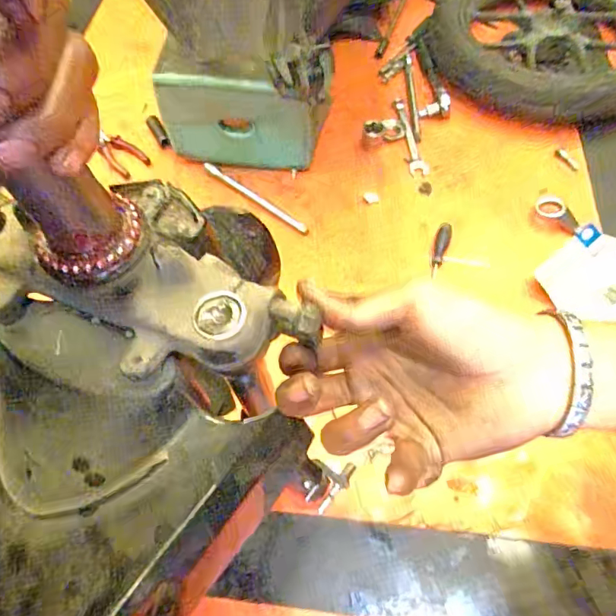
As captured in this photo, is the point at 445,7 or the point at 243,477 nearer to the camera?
the point at 243,477

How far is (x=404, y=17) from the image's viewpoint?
1083 millimetres

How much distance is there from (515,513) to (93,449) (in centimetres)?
55.6

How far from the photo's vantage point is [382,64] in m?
1.051

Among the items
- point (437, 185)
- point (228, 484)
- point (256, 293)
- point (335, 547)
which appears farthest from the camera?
point (437, 185)

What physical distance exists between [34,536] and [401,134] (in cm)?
88.9

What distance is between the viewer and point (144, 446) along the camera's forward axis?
23.5 cm

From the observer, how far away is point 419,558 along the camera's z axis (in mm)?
570

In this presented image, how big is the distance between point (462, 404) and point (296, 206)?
67.7cm

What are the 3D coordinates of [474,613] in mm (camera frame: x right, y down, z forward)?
(195, 358, 539)

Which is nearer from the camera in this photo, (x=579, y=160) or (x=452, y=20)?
(x=579, y=160)

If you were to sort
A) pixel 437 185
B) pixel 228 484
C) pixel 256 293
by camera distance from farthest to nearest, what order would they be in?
pixel 437 185 > pixel 228 484 > pixel 256 293

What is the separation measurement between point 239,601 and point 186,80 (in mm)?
766

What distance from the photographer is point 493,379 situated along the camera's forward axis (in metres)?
0.213

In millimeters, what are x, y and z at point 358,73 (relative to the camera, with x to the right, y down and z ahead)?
(114, -530, 1039)

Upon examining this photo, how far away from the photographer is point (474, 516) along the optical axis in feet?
1.925

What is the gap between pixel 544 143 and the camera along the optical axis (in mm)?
905

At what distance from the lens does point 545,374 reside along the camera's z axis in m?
0.209

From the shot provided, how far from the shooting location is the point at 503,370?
21.1cm

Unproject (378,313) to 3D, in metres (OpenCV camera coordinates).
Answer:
(0.033, 0.003, 0.219)

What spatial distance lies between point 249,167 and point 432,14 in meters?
0.592

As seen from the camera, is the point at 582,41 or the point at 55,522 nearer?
the point at 55,522

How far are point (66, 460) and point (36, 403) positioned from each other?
3.3 cm
